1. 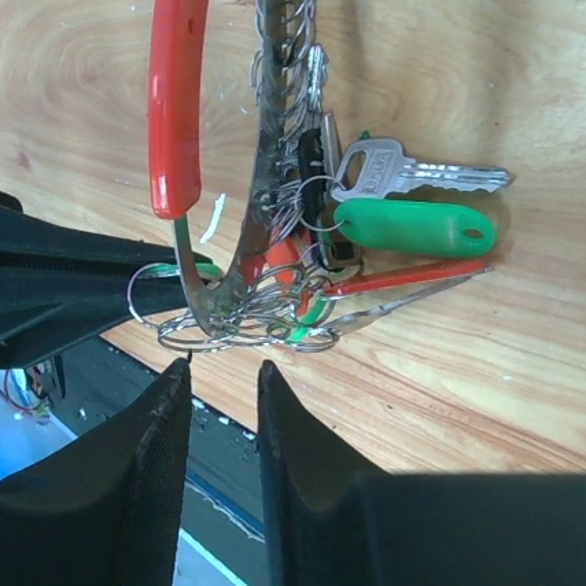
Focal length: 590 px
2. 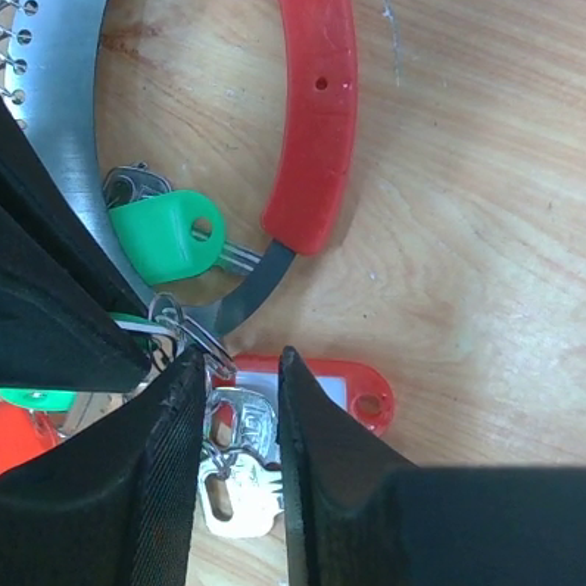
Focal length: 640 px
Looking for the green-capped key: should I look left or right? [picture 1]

right

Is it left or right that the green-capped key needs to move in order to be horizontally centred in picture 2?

right

